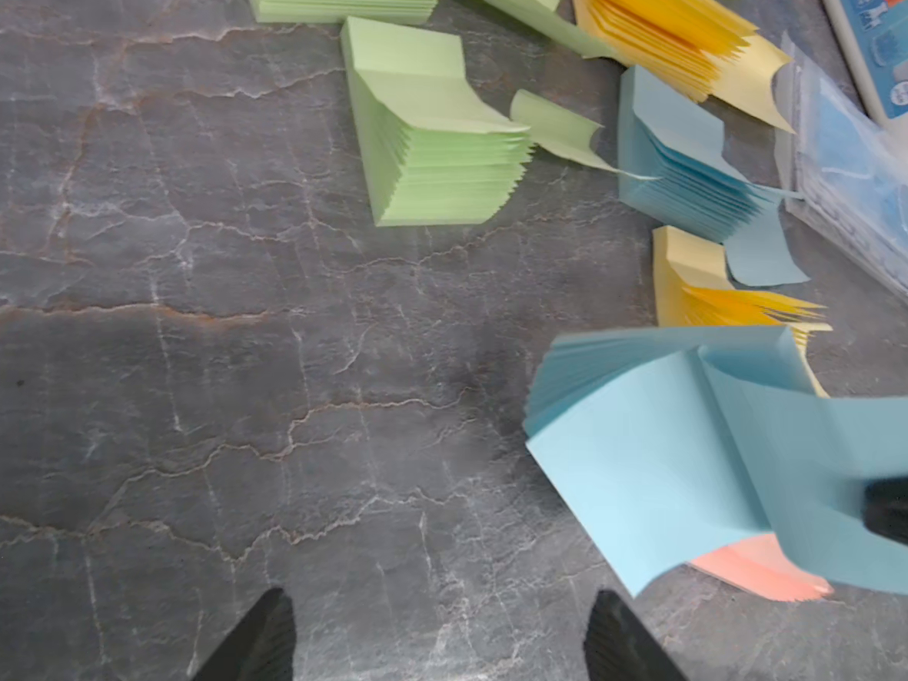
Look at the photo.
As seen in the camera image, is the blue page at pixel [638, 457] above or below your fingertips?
Above
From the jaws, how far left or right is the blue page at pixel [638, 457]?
Right: 6.1 centimeters
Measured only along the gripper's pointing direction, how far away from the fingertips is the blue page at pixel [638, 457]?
5.8 centimeters
